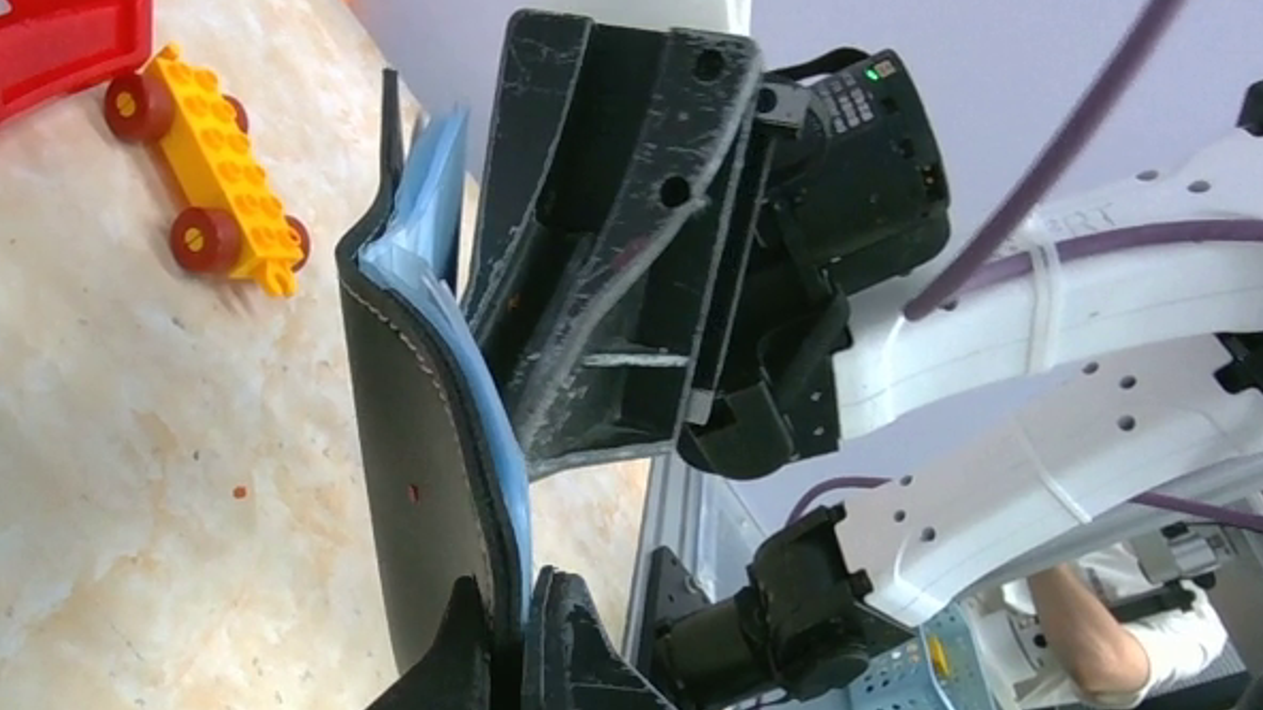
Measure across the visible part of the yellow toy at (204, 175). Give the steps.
Actual span ≈ 10.3 cm
Opposite edges: (148, 65), (264, 290)
Apparent span = √((264 − 148)² + (290 − 65)²) = 253 px
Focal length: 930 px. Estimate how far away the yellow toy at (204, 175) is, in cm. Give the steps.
Depth = focal length × actual span ÷ apparent span = 930 × 10.3 ÷ 253 = 37.9 cm
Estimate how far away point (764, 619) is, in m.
0.538
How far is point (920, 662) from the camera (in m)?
0.840
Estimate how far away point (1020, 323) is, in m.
0.349
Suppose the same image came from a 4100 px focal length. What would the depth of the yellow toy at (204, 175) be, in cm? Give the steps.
Depth = focal length × actual span ÷ apparent span = 4100 × 10.3 ÷ 253 = 166.9 cm
